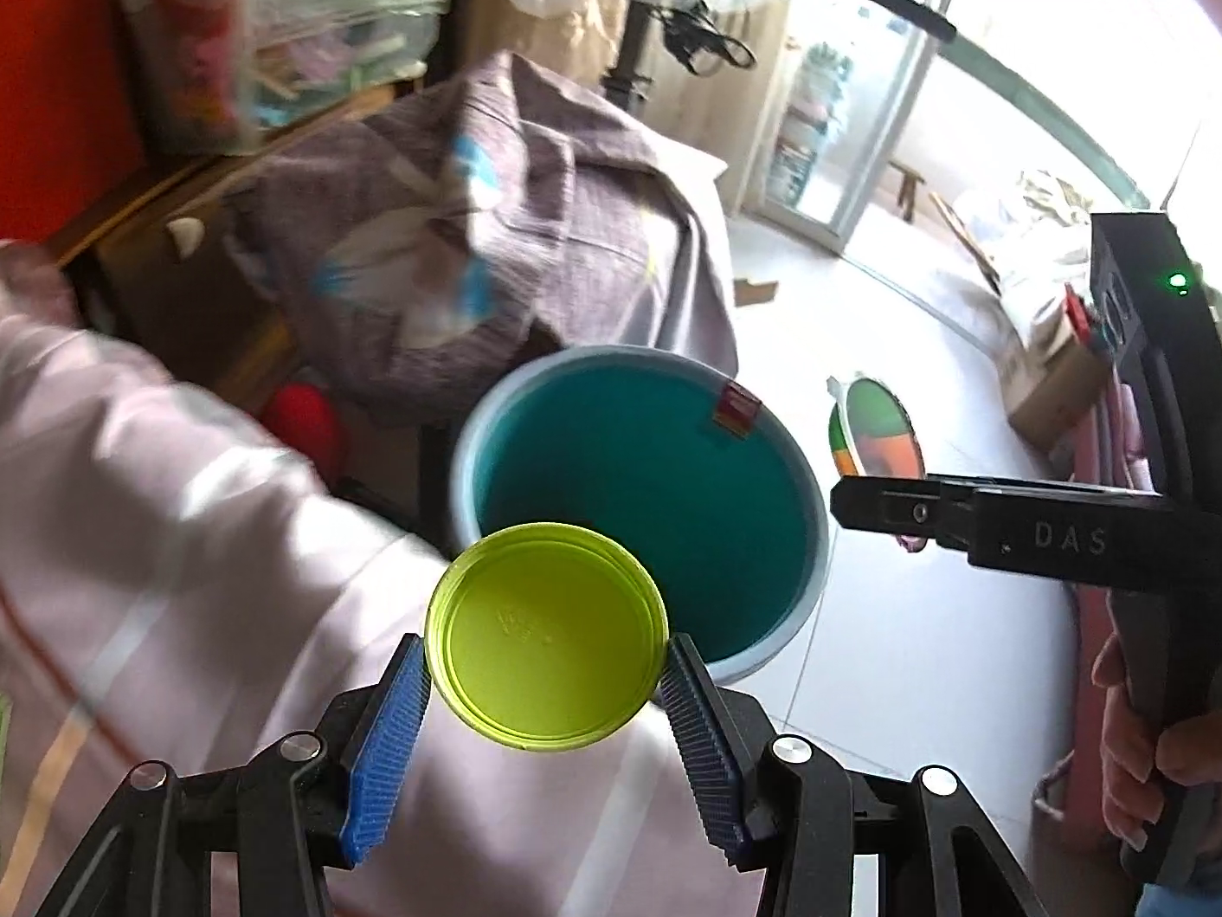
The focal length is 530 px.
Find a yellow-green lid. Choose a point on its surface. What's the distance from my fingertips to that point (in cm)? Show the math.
Where the fingertips would meet: pixel (540, 655), depth ≈ 13.1 cm
Yellow-green lid: pixel (545, 639), depth ≈ 12.2 cm
Forward = object depth - fingertip depth = 12.2 - 13.1 = -0.9 cm
Right of the fingertips ≈ 0.1 cm
Down from the fingertips ≈ -0.6 cm
Straight-line distance = √(forward² + right² + down²) = √((-0.9)² + 0.1² + (-0.6)²) = 1.1 cm
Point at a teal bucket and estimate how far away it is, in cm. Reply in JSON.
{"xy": [612, 439], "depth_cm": 42.5}
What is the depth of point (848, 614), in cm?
75.5
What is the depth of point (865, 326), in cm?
118.6
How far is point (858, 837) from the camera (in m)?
0.058
